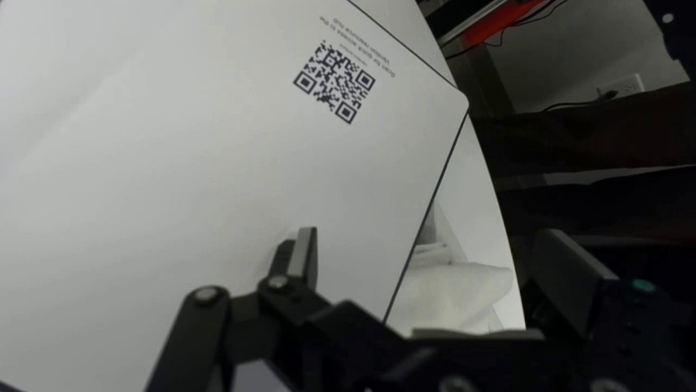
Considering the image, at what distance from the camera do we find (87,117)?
0.155 metres

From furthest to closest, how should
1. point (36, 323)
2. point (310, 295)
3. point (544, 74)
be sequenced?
point (544, 74) → point (36, 323) → point (310, 295)

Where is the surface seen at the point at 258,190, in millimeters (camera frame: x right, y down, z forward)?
(-41, -3, 182)

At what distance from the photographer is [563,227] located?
126.4cm

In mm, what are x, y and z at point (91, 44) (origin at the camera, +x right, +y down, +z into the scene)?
(-104, -62, 162)

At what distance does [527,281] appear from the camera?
1.632m

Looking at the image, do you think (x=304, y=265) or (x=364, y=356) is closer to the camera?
(x=364, y=356)

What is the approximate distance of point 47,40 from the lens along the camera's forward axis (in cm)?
15.4

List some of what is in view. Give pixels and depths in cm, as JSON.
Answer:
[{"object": "white folded napkin", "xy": [452, 293], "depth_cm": 20.6}]

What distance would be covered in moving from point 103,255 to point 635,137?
1.214 meters

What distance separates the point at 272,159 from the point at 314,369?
113 millimetres

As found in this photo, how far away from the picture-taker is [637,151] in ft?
3.385

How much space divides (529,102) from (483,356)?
1.837 m

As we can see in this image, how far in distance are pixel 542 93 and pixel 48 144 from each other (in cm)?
180.9

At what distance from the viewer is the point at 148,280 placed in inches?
5.92

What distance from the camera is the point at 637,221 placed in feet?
3.639

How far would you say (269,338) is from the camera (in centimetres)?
11.4

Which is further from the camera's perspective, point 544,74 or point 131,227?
point 544,74
